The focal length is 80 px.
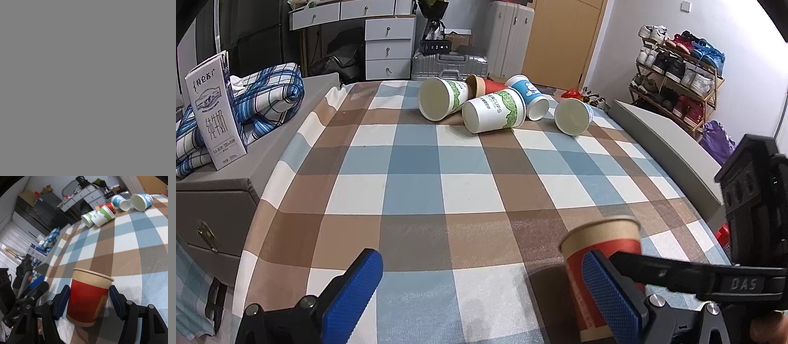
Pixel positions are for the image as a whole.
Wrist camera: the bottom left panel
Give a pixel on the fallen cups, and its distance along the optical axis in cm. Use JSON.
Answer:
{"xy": [100, 214], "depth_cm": 25.7}

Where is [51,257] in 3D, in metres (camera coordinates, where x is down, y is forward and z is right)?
(-0.013, 0.414, -0.179)

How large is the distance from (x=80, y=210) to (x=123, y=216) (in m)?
2.026

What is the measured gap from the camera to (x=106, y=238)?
0.235 metres

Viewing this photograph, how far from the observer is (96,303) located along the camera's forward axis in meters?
0.096

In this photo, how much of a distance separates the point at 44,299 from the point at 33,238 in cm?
330.9

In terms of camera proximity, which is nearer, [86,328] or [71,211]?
[86,328]

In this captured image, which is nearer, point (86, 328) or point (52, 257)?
point (86, 328)

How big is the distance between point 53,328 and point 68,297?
6.2cm

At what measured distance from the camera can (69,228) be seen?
0.540 m

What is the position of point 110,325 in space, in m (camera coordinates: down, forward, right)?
(0.110, 0.094, 0.043)

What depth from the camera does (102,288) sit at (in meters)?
0.098

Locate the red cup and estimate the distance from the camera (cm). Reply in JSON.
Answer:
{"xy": [87, 298], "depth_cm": 9.5}

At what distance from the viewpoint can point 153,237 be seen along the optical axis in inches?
4.93

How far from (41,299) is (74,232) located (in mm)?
426

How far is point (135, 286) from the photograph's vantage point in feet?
0.357

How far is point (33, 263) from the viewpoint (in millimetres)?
503

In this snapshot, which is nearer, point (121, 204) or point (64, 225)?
point (121, 204)

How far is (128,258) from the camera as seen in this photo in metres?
0.146
